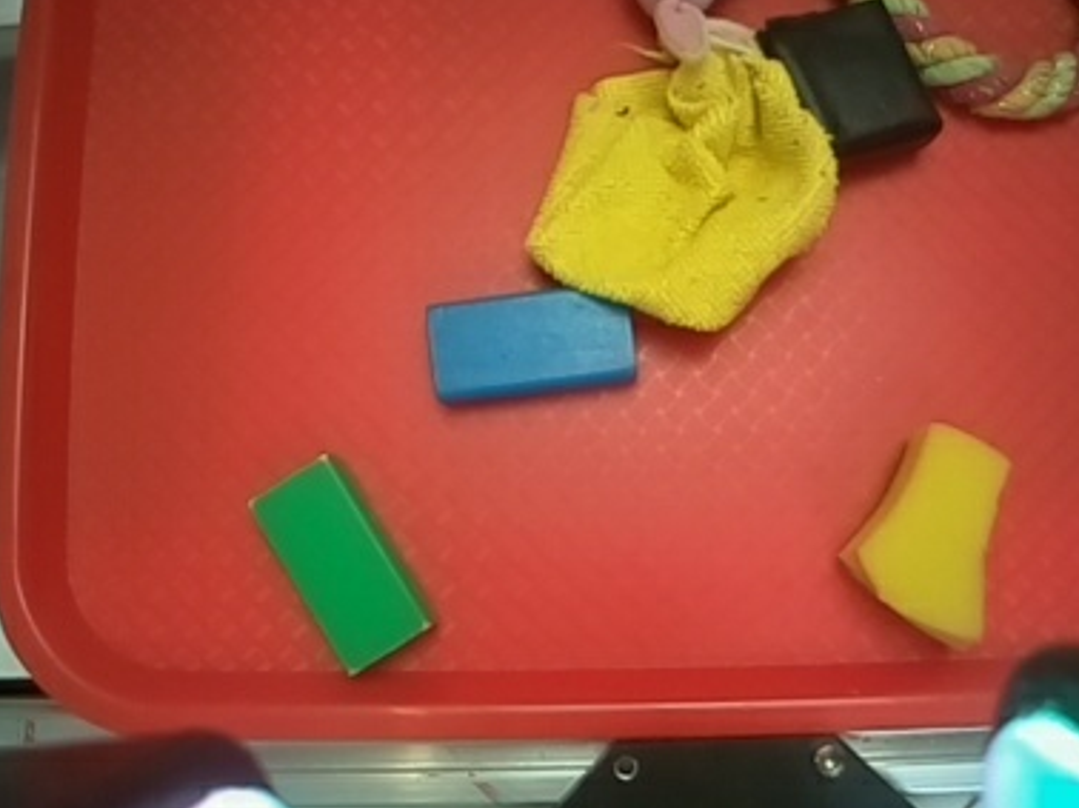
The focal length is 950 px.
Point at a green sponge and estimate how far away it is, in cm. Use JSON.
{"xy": [346, 566], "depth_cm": 27.3}
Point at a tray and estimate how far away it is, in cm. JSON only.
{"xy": [164, 101], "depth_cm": 29.9}
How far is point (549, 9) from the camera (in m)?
0.31
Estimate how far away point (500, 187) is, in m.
0.30
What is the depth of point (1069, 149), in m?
0.31
